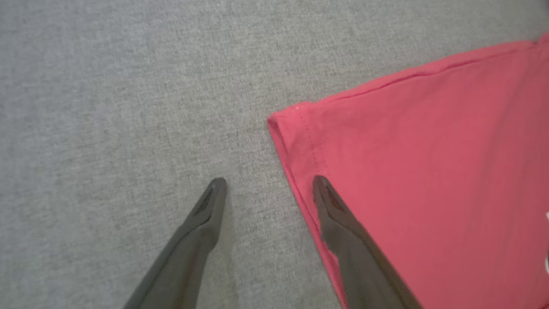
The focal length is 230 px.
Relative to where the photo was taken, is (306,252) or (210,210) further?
(306,252)

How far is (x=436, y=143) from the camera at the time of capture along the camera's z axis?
12.7 centimetres

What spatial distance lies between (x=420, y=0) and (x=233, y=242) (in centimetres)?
18.9

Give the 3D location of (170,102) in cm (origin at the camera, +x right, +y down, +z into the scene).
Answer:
(-4.8, -2.4, 10.3)

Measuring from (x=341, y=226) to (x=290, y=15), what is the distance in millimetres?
113

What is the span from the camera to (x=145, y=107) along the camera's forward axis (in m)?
0.10

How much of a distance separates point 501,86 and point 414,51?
6.8 centimetres

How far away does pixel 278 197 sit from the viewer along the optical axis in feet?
0.34

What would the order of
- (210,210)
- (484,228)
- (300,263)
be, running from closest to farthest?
1. (210,210)
2. (300,263)
3. (484,228)

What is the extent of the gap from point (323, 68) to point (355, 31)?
0.111 ft

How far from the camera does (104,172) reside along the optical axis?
0.300 feet

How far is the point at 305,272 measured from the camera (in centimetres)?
10.1

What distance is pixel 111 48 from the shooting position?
4.06 inches

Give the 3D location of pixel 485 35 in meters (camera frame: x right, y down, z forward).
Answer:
(0.148, -0.084, 0.156)

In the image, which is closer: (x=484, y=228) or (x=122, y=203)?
(x=122, y=203)

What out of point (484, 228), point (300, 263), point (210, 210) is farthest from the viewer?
point (484, 228)

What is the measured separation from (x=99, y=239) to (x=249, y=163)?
0.07 metres

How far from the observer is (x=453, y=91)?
137mm

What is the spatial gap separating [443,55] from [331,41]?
7.7 centimetres

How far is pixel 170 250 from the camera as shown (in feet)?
0.21

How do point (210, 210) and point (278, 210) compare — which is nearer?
point (210, 210)

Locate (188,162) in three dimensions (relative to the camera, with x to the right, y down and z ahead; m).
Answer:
(-0.038, 0.004, 0.099)

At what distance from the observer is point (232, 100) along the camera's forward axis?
0.357 ft
